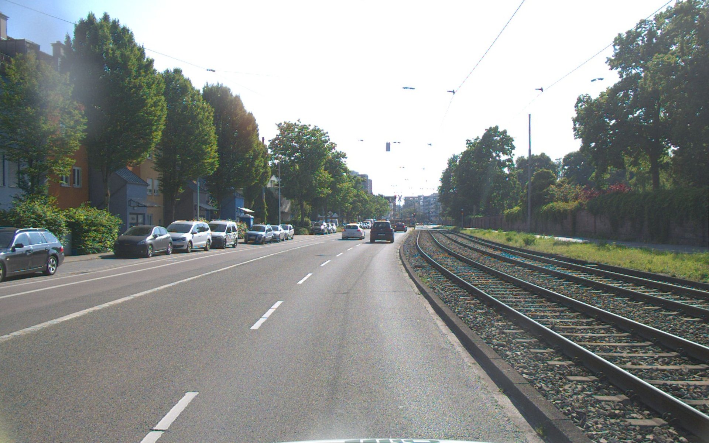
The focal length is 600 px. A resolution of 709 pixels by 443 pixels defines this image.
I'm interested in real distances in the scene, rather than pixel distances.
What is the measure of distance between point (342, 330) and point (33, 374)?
3.93 m

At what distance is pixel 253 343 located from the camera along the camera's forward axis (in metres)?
7.47

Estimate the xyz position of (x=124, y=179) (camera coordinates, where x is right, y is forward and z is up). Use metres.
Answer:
(-15.19, 38.39, 2.34)

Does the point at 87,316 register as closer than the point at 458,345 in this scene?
No

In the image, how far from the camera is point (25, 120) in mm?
25784

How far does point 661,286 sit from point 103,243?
26.4 meters

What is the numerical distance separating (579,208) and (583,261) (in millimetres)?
26656

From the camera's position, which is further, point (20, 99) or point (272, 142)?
point (272, 142)

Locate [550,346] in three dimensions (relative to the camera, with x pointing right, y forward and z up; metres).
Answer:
(2.36, 7.41, -1.52)

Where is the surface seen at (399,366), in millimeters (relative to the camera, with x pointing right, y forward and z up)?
(414, 6326, -1507)

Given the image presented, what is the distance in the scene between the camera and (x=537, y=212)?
193ft

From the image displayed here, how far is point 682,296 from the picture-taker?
12431 mm

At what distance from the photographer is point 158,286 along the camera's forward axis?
13.8 m

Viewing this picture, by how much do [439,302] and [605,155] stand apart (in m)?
36.1

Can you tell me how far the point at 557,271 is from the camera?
18931mm

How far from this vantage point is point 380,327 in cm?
865

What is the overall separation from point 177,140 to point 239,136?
11524mm

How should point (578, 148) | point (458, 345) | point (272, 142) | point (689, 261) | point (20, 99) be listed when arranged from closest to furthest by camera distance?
point (458, 345), point (689, 261), point (20, 99), point (578, 148), point (272, 142)

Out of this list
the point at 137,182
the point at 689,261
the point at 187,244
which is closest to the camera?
the point at 689,261

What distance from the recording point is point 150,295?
12025mm

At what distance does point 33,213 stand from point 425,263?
53.8 feet

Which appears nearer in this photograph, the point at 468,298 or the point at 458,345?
the point at 458,345

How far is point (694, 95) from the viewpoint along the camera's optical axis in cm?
3170
